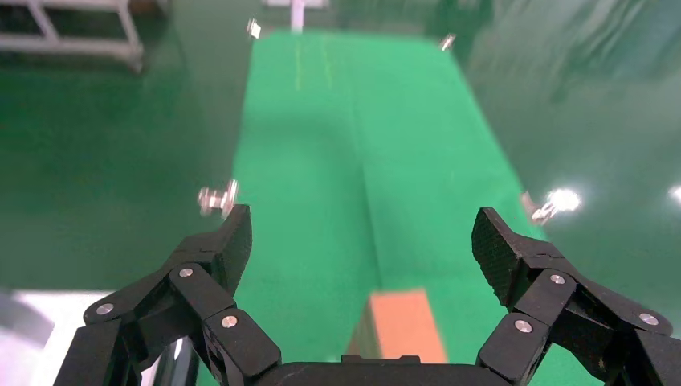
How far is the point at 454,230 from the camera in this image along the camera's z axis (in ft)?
2.111

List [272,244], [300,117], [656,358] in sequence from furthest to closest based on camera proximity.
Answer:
[300,117], [272,244], [656,358]

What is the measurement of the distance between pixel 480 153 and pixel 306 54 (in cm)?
57.3

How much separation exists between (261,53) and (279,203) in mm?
564

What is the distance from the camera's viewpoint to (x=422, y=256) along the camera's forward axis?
60.6 centimetres

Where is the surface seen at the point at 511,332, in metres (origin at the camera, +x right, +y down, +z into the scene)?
(0.039, 0.031, 0.080)

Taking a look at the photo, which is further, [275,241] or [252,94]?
[252,94]

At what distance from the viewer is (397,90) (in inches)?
35.66

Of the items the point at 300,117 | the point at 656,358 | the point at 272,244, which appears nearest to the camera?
the point at 656,358

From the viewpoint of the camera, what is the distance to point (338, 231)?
25.13 inches

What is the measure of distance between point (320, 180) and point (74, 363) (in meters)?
0.650

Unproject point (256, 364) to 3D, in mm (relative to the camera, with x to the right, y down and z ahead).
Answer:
(-18, 34, 71)

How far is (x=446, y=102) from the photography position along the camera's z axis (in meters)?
0.876

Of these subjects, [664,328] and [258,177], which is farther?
[258,177]

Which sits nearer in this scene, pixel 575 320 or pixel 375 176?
pixel 575 320

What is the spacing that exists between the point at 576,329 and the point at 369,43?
107.7 centimetres

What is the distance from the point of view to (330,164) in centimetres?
74.5

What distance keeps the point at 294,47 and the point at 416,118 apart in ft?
1.502

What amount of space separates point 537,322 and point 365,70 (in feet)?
3.136

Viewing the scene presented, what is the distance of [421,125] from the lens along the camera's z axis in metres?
0.823

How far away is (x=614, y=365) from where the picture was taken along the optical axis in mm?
89

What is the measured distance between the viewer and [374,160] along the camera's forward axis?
0.753m

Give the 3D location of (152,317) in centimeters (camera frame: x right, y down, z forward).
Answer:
(-5.0, 3.2, 9.1)
